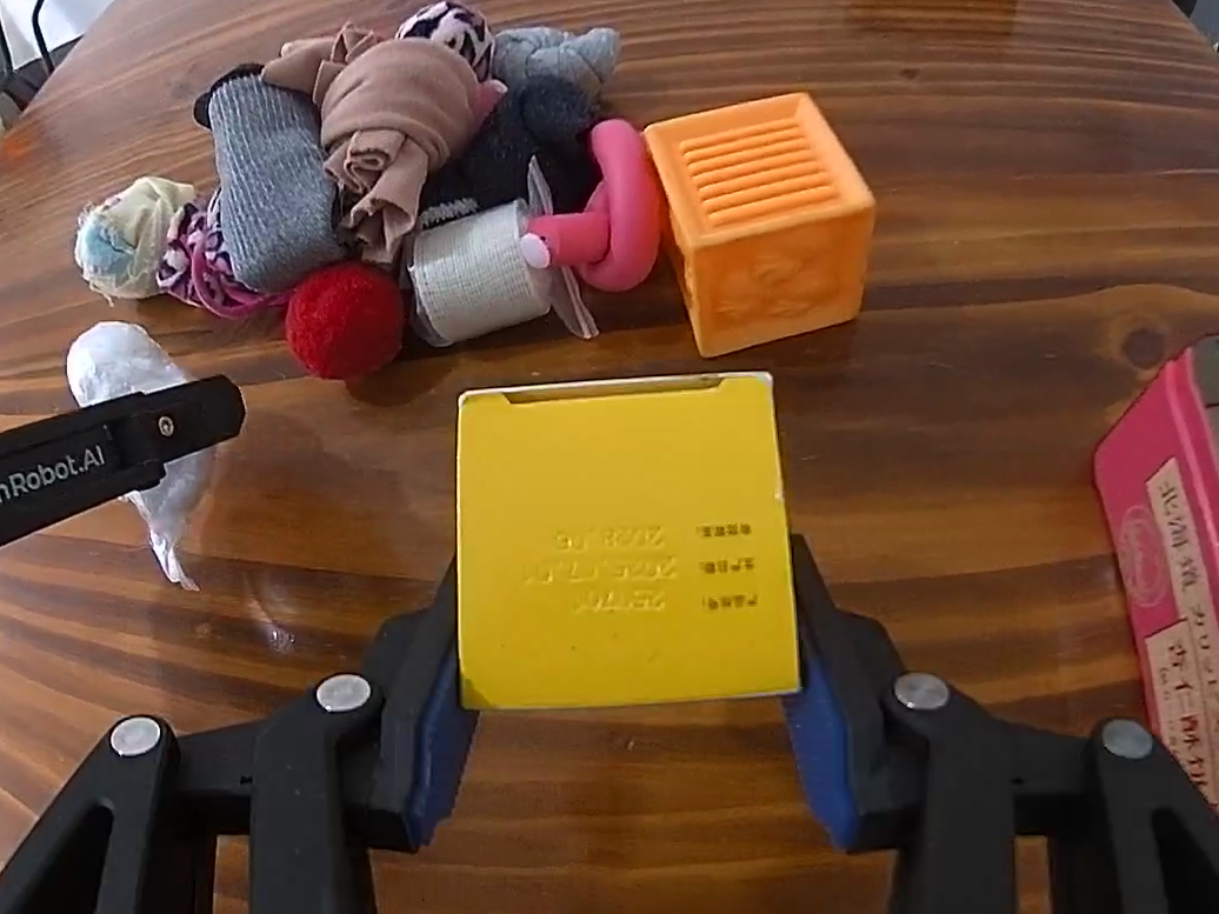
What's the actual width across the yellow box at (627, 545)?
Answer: roughly 4.3 centimetres
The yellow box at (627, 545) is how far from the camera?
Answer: roughly 8.9 centimetres
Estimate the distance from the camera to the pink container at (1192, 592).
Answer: roughly 12.5 centimetres
